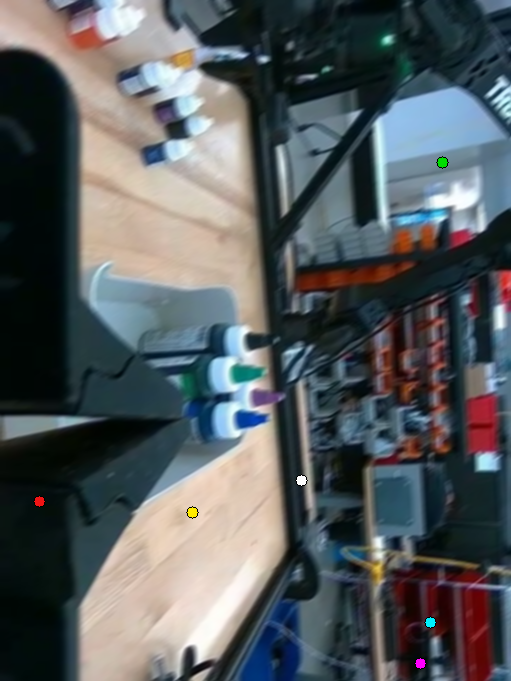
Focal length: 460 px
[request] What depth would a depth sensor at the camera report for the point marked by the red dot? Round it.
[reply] Roughly 2 inches.
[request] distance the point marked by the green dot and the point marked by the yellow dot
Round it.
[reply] About 188 inches.
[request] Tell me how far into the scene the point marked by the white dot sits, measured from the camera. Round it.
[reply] Approximately 31 inches.
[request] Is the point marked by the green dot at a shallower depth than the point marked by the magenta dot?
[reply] No
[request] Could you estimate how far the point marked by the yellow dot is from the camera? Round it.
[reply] Around 18 inches.
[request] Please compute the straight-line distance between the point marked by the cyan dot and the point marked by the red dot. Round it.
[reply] approx 187 inches
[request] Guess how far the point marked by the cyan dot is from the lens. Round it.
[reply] Looks like 150 inches.
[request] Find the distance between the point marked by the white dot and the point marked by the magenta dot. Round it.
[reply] Approximately 141 inches.
